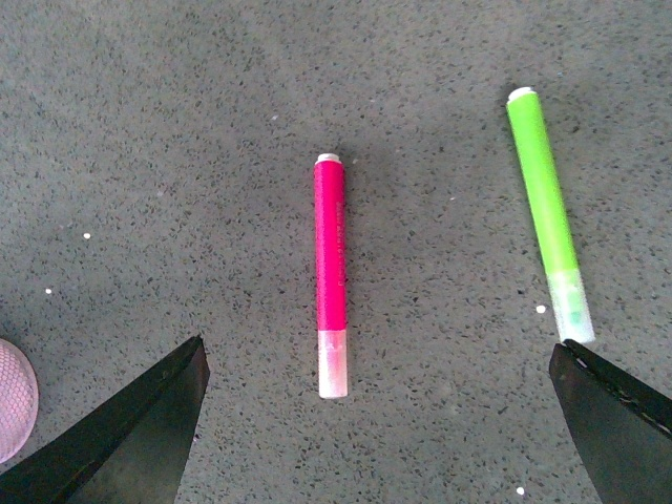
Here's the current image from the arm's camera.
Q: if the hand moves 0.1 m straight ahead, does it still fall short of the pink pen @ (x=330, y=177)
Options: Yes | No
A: Yes
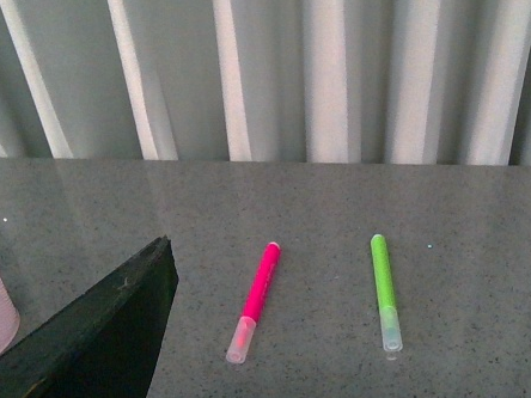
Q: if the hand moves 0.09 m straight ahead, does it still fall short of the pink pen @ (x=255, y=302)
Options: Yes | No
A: Yes
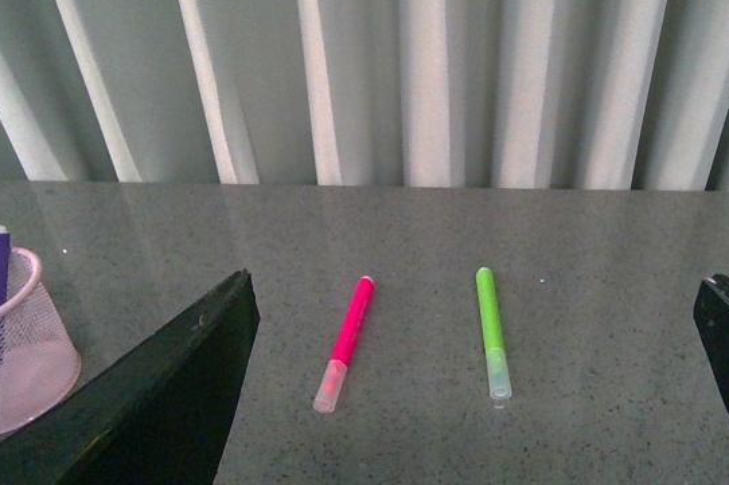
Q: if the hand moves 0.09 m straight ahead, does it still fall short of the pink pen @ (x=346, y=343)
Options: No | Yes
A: Yes
